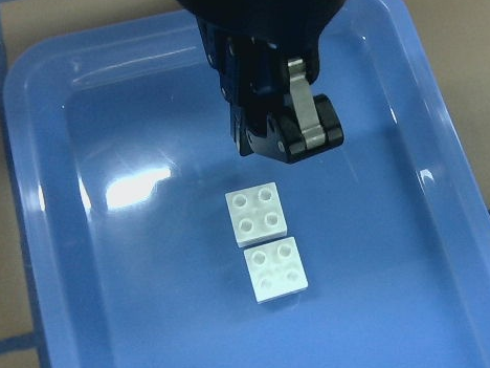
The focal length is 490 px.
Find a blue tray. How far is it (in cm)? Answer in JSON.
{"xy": [384, 360], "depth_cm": 30.5}
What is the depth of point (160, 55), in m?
0.333
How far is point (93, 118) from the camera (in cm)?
32.4
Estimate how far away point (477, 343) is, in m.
0.311
